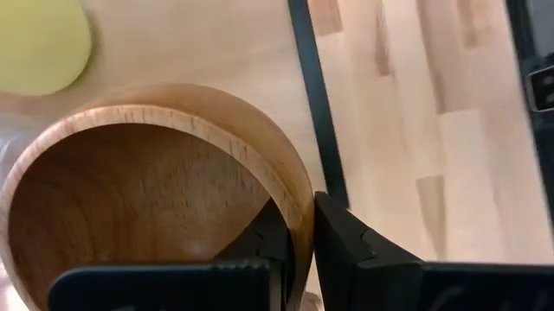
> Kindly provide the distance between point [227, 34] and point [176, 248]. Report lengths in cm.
15cm.
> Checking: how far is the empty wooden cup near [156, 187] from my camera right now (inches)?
5in.
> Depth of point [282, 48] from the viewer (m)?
0.20m.
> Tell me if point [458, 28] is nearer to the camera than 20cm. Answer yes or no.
No.
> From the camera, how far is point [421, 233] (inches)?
13in.
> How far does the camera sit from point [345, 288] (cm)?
7cm.
